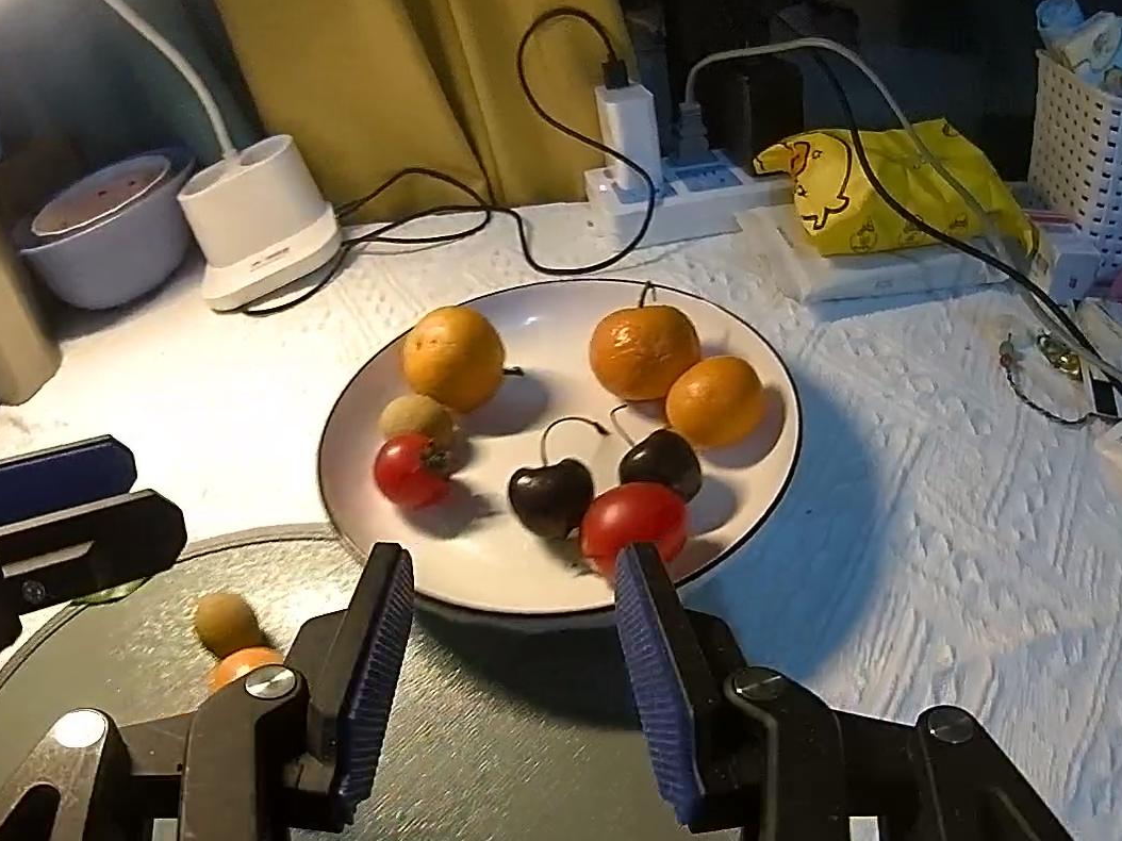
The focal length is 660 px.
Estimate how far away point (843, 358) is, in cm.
27.0
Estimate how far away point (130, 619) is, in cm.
22.4
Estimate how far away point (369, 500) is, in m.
0.24
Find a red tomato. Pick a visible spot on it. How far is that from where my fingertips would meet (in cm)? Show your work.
Where the fingertips would meet: pixel (517, 567), depth ~ 12.9 cm
Red tomato: pixel (625, 515), depth ~ 19.0 cm
Forward = object depth - fingertip depth = 19.0 - 12.9 = 6.1 cm
Right of the fingertips ~ 3.2 cm
Down from the fingertips ~ 0.2 cm
Total distance = sqrt(forward**2 + right**2 + down**2) = sqrt(6.1**2 + 3.2**2 + 0.2**2) = 6.9 cm
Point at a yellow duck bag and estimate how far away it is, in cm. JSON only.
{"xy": [843, 217], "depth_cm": 28.1}
